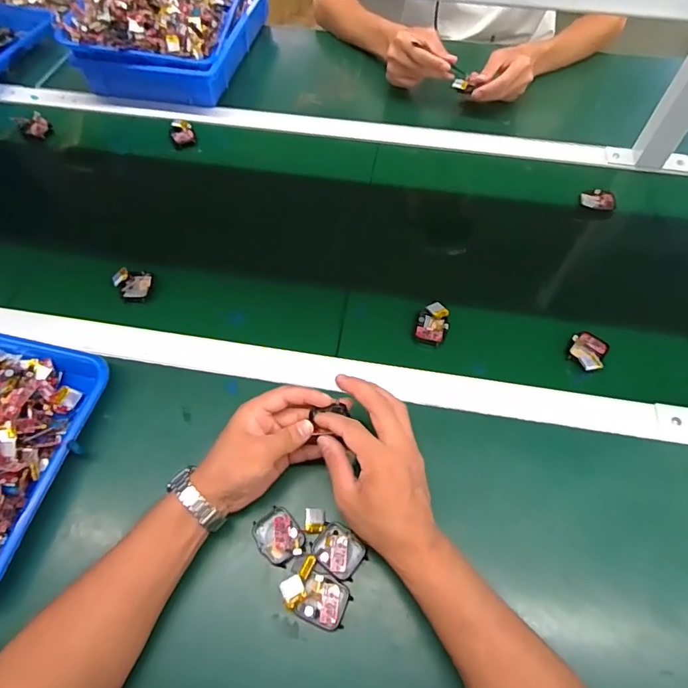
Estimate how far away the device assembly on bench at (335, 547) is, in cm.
43.8
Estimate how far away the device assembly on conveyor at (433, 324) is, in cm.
56.2
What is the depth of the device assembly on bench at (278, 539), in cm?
44.0
